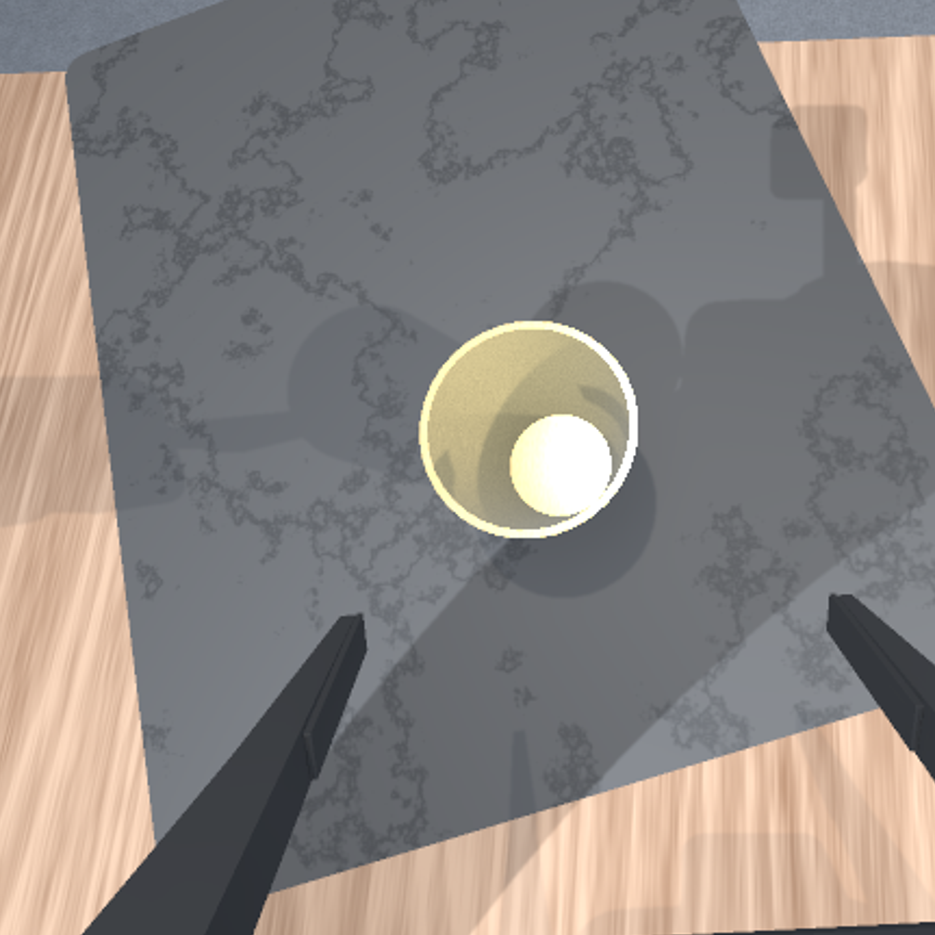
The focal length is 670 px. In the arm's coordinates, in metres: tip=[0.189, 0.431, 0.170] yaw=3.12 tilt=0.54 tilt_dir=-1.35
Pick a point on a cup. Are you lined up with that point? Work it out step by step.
Cup: at (528, 430)
Spot straight below the gripper: (628, 591)
Error right in the image ≈ -0.046 m
Error up in the image ≈ 0.083 m
Image right, in the arm's axes = (cos(yaw), sin(yaw)) = (cos(3.12), sin(3.12)) = (-1.000, 0.022)
Image up, in the arm's axes = (-sin(yaw), cos(yaw)) = (-0.022, -1.000)
Move = error right * image right + error up * image up = -0.046 * (-1.000, 0.022) + 0.083 * (-0.022, -1.000) = (0.044, -0.084) m
Goal = tip + move = (0.189, 0.431) + (0.044, -0.084) = (0.233, 0.347) m
Distance to move = sqrt(0.044^2 + (-0.084)^2) = 0.095 m
Lined up (within 0.02 m)? 0.095 >= 0.02, so no
